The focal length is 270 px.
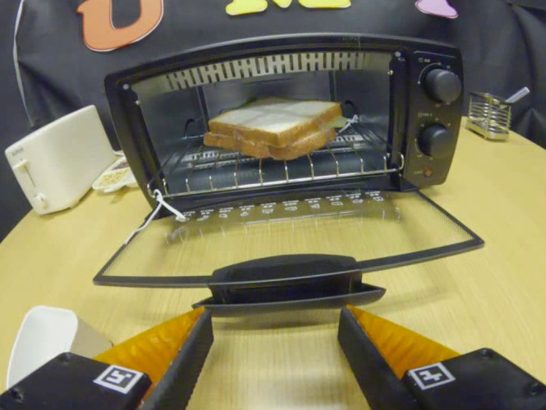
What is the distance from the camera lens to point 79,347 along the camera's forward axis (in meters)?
0.105

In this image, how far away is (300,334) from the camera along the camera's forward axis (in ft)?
0.504

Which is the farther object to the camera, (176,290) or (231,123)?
(231,123)

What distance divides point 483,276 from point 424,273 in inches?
2.22

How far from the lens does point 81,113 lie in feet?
1.166

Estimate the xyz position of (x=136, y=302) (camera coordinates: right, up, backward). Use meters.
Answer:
(-0.116, -0.094, -0.188)

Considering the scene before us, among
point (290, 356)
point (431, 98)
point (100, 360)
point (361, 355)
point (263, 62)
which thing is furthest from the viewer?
point (263, 62)

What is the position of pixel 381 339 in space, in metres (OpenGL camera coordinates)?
(0.050, -0.071, -0.100)

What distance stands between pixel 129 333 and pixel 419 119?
32.3cm

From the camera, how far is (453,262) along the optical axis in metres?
0.179

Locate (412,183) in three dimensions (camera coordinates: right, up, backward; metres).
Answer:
(0.145, 0.026, -0.247)

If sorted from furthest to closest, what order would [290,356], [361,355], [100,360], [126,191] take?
[126,191] → [290,356] → [361,355] → [100,360]

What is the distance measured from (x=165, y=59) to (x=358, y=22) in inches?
25.73

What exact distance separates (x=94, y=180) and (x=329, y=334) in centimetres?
46.7

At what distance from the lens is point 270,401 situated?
4.38 inches

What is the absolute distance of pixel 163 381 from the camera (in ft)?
0.230

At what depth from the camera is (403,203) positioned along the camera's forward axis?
25.3 cm

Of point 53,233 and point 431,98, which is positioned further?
point 53,233

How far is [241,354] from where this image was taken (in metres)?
0.144

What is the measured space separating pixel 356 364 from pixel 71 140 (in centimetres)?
49.6

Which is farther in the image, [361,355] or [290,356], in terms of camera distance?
[290,356]

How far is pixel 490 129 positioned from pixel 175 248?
580 millimetres

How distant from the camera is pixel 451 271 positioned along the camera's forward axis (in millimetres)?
171
